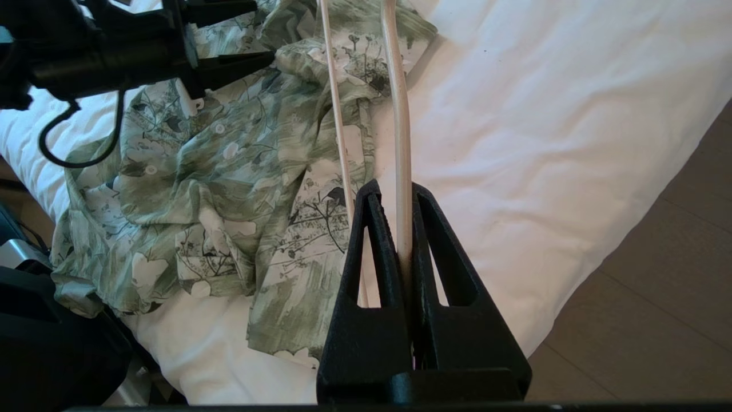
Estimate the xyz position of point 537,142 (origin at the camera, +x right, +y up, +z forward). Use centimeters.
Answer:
(15.0, 5.8, 32.5)

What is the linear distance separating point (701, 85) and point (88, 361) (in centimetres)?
67.4

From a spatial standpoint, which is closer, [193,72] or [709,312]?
[193,72]

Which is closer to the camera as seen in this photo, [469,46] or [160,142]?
[469,46]

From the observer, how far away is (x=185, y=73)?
0.362 metres

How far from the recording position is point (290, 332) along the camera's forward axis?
1.149 ft

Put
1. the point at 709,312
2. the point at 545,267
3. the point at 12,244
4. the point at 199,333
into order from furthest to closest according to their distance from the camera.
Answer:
1. the point at 709,312
2. the point at 12,244
3. the point at 199,333
4. the point at 545,267

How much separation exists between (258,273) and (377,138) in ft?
0.609

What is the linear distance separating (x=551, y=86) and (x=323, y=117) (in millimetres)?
217

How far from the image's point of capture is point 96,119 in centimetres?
58.0

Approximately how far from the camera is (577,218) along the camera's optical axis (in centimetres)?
31.5

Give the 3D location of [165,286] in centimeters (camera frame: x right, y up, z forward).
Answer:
(-23.6, -9.2, 42.7)

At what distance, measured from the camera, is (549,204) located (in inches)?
12.48

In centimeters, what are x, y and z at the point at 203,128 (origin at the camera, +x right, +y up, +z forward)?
(-20.8, 10.0, 46.4)

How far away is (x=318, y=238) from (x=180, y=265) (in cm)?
14.9

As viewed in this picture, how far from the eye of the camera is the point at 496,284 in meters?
0.326

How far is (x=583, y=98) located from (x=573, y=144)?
1.61 inches

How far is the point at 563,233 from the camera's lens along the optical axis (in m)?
0.317

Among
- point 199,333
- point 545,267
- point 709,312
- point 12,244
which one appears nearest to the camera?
point 545,267

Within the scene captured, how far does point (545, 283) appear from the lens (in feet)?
1.063

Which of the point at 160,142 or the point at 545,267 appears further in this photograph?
the point at 160,142

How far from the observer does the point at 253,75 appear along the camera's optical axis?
1.508ft

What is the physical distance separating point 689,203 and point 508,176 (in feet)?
2.291
